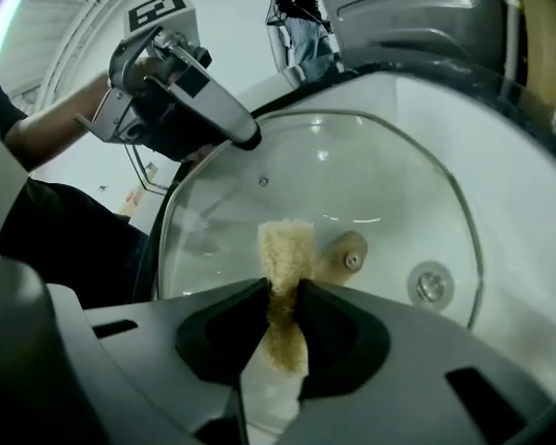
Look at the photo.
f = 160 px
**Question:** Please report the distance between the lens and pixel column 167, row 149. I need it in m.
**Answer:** That's 0.137 metres.

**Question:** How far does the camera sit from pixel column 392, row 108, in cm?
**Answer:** That's 15.3 centimetres.

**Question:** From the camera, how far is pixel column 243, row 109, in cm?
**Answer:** It's 10.1 centimetres away.

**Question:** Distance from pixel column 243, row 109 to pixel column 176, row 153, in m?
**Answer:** My estimate is 0.093 metres.

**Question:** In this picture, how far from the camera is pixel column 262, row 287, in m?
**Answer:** It's roughly 0.095 metres from the lens.

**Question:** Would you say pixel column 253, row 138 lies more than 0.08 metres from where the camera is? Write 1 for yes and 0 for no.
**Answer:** 1

